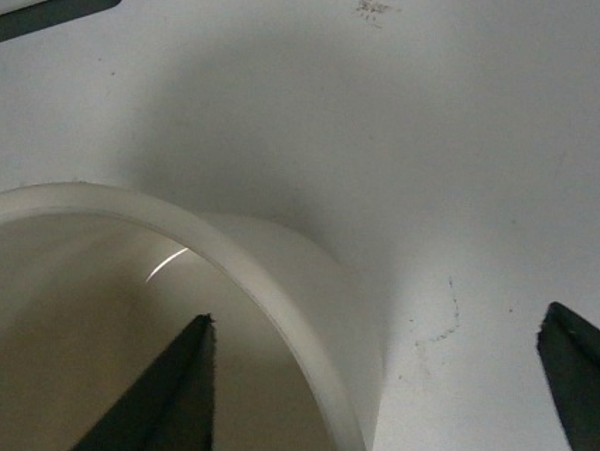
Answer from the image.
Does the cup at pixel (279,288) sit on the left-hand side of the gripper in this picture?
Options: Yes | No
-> Yes
